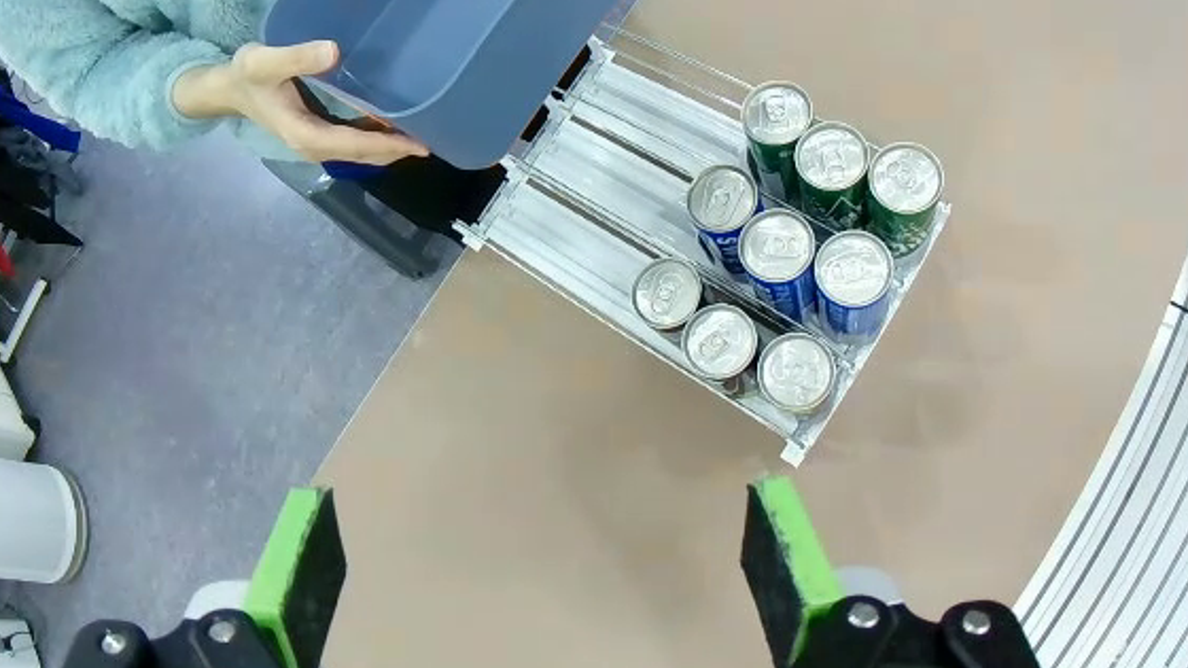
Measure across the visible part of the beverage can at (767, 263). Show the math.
Actual size ≈ 4.6 cm
Edges: (742, 263), (810, 265)
Size in pixels = √((810 − 742)² + (265 − 263)²) = 68 px
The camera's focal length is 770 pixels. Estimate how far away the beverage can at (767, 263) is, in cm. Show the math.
Depth = focal length × actual size ÷ size in pixels = 770 × 4.6 ÷ 68 = 52.1 cm
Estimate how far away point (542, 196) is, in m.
0.731
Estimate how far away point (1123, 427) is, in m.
0.571
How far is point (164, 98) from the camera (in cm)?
53.4
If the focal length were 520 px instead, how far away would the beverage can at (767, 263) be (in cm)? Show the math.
Depth = focal length × actual size ÷ size in pixels = 520 × 4.6 ÷ 68 = 35.2 cm
